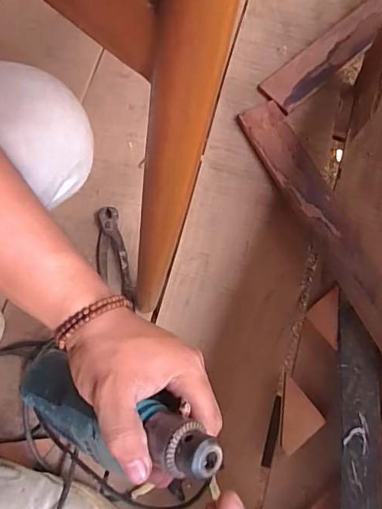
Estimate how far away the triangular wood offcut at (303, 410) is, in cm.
58.2
